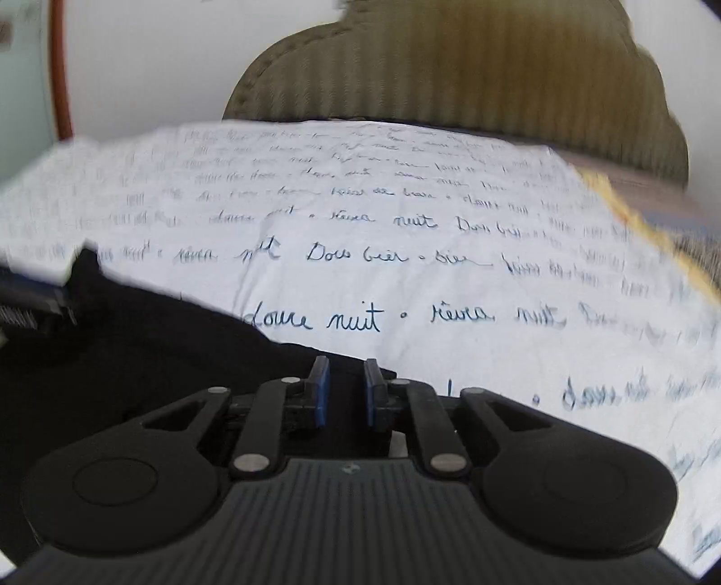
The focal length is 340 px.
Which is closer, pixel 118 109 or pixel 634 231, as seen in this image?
pixel 634 231

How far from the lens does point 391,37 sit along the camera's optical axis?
2.521ft

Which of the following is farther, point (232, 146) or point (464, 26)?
point (464, 26)

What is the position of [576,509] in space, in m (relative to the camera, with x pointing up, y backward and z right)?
(-0.036, -0.038, 0.036)

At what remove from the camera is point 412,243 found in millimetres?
312

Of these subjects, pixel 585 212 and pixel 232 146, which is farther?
pixel 232 146

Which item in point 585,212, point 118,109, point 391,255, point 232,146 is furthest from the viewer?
point 118,109

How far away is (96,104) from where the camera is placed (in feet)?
3.029

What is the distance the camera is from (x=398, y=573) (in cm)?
3.3

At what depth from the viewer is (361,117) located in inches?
36.65

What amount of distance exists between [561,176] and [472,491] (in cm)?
63.2

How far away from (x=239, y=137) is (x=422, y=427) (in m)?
0.703

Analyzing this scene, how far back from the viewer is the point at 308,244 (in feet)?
1.004

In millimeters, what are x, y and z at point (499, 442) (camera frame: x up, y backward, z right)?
(-33, -62, 30)

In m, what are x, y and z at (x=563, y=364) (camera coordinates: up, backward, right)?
(-0.053, -0.202, 0.146)

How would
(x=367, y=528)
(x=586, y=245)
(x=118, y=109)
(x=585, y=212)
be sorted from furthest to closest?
(x=118, y=109), (x=585, y=212), (x=586, y=245), (x=367, y=528)

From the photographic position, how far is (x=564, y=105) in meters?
0.834

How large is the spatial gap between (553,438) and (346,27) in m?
1.062

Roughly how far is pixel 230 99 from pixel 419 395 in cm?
112.7

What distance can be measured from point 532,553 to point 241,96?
45.53 inches

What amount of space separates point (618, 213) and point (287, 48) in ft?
3.148

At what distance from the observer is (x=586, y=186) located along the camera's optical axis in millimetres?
503

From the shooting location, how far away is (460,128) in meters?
0.934
